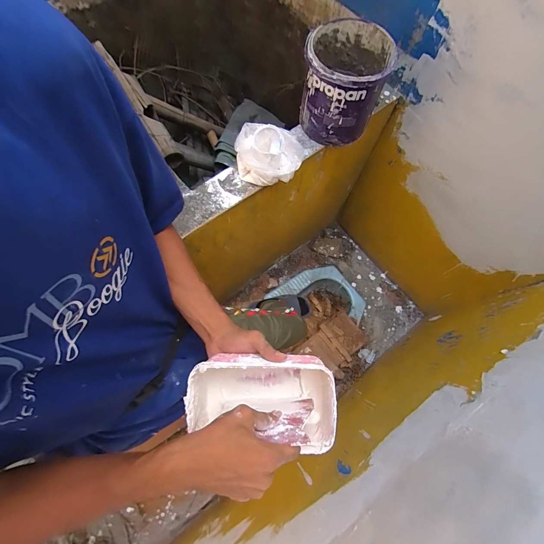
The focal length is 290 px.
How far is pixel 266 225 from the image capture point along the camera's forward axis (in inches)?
36.04

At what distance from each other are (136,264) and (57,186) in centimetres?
14.3

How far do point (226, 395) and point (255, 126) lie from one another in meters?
0.585

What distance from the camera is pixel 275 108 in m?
1.316

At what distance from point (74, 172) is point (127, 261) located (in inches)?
4.93

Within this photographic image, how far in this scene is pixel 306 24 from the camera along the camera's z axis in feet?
2.960

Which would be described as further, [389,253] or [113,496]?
[389,253]

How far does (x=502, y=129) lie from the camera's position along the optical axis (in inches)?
26.88

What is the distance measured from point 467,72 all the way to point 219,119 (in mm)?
1045

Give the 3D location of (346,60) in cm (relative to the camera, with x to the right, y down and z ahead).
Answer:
(18.1, -51.1, 70.7)

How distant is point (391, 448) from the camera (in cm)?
61.7

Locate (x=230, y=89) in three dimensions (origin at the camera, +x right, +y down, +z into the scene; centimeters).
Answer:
(-20.0, -88.7, 142.1)

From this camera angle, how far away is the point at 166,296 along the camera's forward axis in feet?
1.465

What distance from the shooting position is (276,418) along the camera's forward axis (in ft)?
1.154

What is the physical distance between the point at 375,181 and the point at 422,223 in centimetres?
22.7

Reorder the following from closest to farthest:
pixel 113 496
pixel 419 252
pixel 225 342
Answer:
1. pixel 113 496
2. pixel 225 342
3. pixel 419 252

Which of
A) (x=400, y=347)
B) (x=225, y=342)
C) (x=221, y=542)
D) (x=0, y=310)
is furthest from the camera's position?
(x=400, y=347)

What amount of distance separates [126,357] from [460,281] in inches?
42.72

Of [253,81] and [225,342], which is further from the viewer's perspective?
[253,81]

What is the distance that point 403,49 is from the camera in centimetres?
73.9

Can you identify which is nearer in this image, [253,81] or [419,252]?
[419,252]

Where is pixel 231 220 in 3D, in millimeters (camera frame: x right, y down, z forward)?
(-102, -129, 739)

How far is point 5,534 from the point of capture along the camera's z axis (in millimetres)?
256
